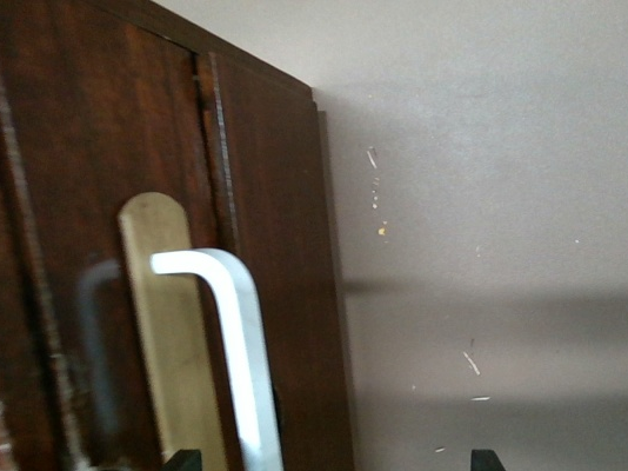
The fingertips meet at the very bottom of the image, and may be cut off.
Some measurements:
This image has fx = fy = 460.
To aim straight at the pale brass-coloured plate at x=162, y=355, how far up or down in the gripper frame should the gripper travel? Answer in centimeters. up 4.0 cm
Break down the path from the hand to the handle bar at x=246, y=376 into its three gripper-frame parts. Answer in centimeters. left 3.0 cm / up 3.3 cm / back 0.9 cm
Is the pale brass-coloured plate at x=162, y=355 positioned to the left or right of the gripper in this frame? left
